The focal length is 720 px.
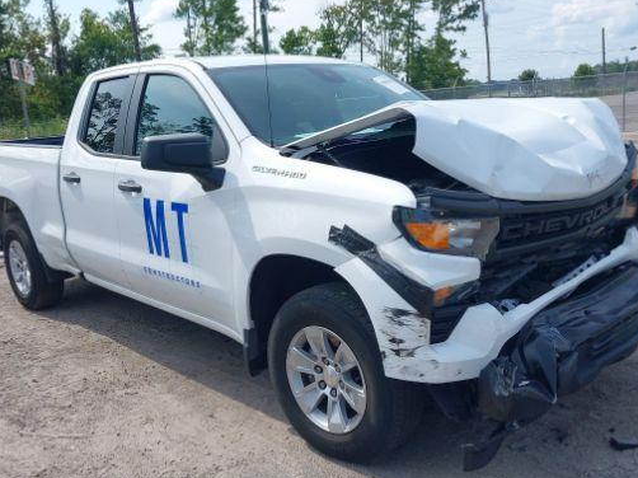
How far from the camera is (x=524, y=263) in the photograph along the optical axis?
130 inches

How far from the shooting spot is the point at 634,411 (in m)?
3.79

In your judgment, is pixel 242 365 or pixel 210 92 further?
pixel 242 365

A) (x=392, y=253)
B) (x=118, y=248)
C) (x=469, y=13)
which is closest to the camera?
(x=392, y=253)

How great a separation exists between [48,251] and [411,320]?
3.88m

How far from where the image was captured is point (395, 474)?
3398 mm

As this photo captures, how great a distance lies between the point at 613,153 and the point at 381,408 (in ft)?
5.70

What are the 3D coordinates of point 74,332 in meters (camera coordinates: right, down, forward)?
(-1.97, 0.75, 5.86)

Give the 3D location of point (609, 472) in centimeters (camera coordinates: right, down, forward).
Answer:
(131, 105, 327)

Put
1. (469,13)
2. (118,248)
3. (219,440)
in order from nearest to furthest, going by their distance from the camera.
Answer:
(219,440) < (118,248) < (469,13)

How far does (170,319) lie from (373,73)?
2573 millimetres

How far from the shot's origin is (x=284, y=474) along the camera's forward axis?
3.48 meters

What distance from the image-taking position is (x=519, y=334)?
3.08 meters

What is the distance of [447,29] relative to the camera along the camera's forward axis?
4181 centimetres

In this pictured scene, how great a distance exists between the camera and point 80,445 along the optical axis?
3953mm

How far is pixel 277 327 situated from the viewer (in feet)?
11.8

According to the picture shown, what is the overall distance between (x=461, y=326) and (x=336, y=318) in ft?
1.90

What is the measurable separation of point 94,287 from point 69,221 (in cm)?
185

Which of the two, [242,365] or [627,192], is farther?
[242,365]

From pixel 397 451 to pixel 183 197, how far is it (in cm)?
181

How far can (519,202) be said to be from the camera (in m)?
3.15

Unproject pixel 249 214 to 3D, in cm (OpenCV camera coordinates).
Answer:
(-35, -13, 369)

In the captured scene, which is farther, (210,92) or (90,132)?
(90,132)
